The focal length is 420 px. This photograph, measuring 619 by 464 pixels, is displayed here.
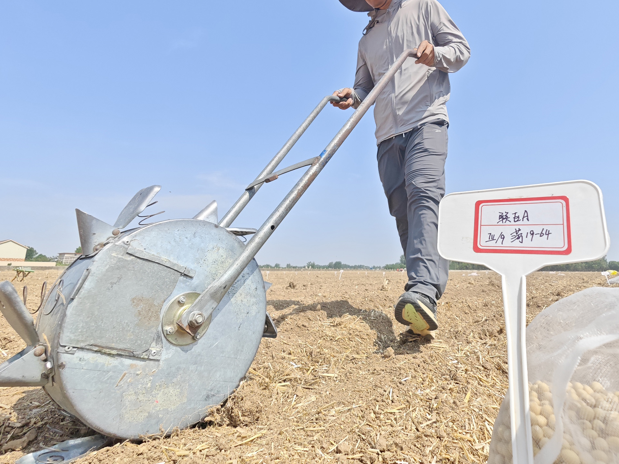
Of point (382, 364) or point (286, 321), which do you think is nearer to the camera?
point (382, 364)

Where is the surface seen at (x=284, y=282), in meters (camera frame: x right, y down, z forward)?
(-0.42, 0.91, 8.23)

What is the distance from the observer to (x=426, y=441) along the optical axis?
1.58 m

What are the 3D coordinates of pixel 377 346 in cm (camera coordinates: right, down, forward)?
(45, 72, 276)

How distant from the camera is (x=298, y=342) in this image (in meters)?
2.90

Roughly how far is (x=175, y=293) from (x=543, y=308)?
2980mm

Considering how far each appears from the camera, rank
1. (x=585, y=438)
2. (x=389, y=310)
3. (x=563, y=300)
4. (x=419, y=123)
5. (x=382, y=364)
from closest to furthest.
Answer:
(x=585, y=438) → (x=563, y=300) → (x=382, y=364) → (x=419, y=123) → (x=389, y=310)

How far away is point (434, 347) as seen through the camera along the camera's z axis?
2.50 m

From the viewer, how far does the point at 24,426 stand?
2128mm

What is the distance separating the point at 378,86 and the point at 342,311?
188 cm

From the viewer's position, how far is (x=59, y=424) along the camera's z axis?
2.13 meters

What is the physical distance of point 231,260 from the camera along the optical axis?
201 centimetres

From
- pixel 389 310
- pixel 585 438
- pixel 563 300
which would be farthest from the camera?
pixel 389 310

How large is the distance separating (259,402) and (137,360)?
63cm

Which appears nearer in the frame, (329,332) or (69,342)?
(69,342)

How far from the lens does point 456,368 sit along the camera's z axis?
2.17 m

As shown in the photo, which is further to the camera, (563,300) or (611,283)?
(611,283)

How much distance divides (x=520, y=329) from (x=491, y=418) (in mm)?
1065

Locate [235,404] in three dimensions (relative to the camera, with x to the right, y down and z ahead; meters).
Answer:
(-0.31, 0.75, 2.01)

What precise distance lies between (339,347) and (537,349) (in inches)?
73.1

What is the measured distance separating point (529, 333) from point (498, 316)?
229 centimetres

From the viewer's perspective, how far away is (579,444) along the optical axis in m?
0.75

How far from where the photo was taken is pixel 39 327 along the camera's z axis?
1.79 m
